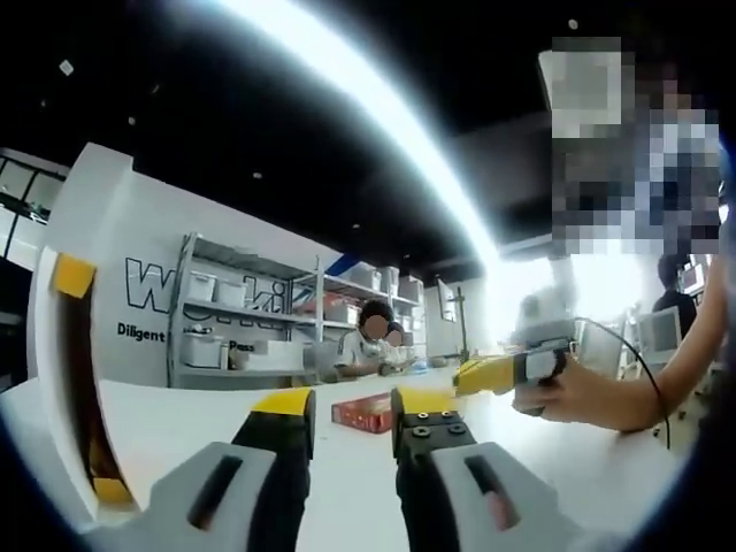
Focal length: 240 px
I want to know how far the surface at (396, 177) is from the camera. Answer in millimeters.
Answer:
2574 mm
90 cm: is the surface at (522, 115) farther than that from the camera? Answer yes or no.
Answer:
Yes
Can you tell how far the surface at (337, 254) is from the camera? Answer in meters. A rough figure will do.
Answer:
4.19 m
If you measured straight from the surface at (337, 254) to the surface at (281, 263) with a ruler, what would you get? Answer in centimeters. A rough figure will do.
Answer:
177 cm
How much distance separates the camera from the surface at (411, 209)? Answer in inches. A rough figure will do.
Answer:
125 in
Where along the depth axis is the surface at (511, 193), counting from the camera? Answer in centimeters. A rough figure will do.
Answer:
273 cm
